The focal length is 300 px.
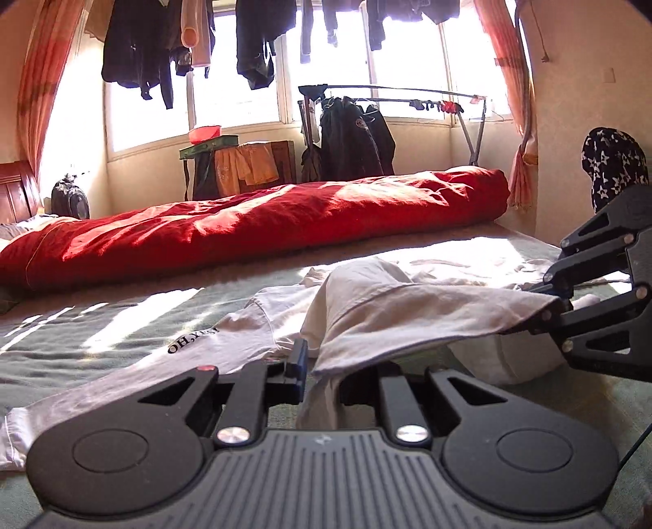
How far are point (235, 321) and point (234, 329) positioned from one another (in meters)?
0.01

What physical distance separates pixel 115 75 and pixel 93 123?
105.7 cm

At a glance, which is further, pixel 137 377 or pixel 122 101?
pixel 122 101

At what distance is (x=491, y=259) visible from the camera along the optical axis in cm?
60.3

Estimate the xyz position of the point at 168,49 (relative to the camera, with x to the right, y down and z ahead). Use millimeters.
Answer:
(-1017, -1484, 1389)

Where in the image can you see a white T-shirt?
[408, 313]

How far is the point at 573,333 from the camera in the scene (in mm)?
121

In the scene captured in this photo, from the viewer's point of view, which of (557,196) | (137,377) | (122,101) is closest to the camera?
(137,377)

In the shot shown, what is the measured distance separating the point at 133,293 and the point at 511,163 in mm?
2426

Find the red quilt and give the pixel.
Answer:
(265,228)

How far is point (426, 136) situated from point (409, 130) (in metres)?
0.20

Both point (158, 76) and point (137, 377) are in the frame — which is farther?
point (158, 76)

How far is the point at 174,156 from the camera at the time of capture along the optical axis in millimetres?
2146

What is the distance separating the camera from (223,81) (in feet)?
6.81

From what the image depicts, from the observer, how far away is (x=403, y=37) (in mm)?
2174

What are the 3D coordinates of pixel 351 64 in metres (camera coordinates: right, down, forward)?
(0.254, -1.865, 2.219)

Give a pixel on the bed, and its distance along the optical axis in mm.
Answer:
(122,338), 417 mm

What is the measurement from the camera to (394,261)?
577 mm

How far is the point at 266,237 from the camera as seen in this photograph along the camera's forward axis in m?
0.72

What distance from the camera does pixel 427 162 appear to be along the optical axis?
2.62m
